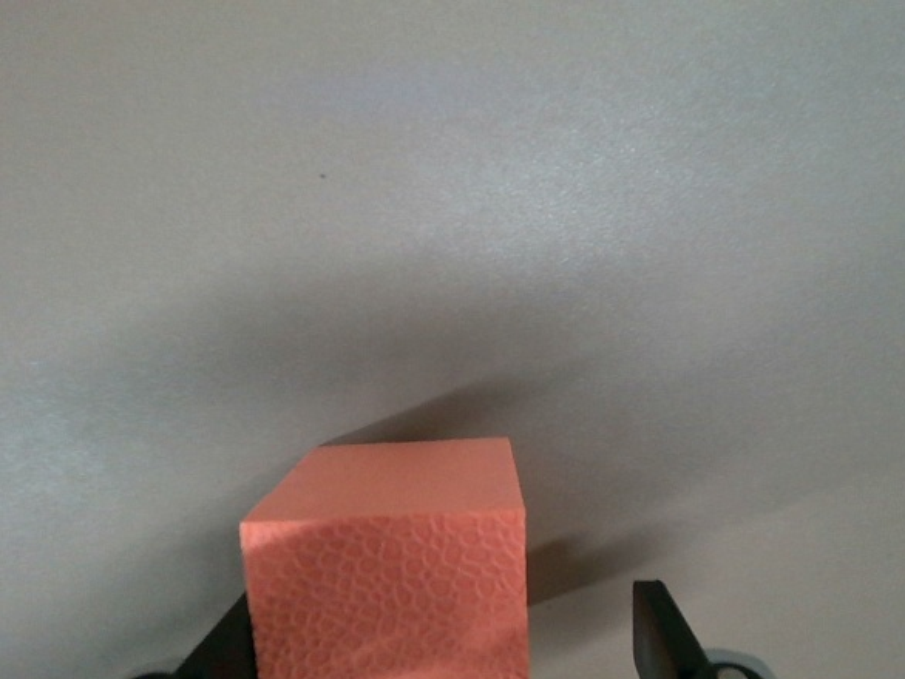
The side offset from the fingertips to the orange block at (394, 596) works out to 0.01m left.
